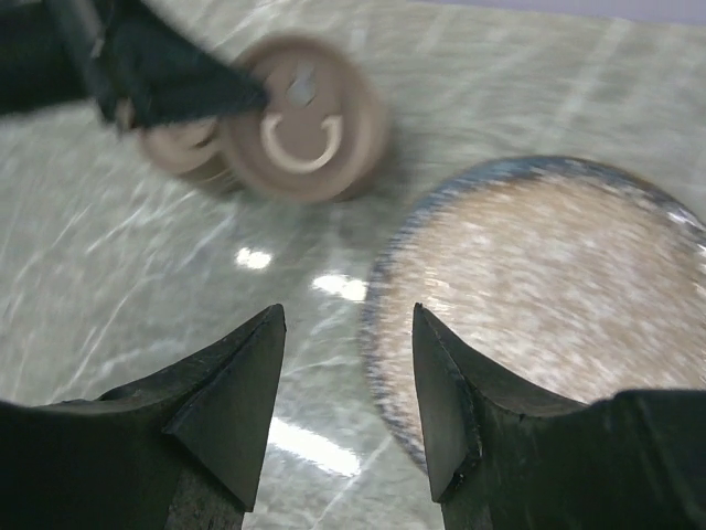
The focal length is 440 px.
Would the speckled plate at (x=563, y=265) be left of centre in a horizontally flipped copy of this image?
A. no
B. yes
-> B
In the picture, is moving to the speckled plate at (x=563, y=265) from the centre a move towards or away from the right edge?
A. towards
B. away from
-> A
